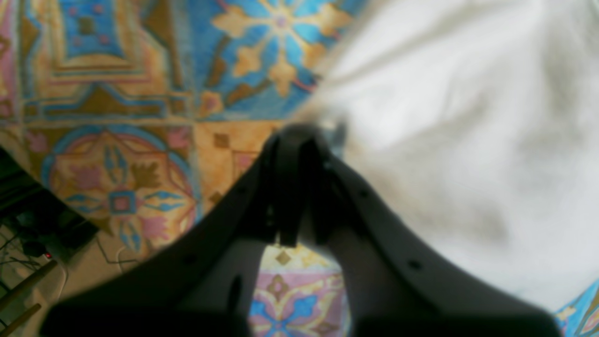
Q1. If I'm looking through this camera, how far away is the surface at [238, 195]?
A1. Approximately 3.2 inches.

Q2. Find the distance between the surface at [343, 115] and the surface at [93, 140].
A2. About 5.0 inches.

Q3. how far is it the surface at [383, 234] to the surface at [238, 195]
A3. Looks like 1.7 inches.

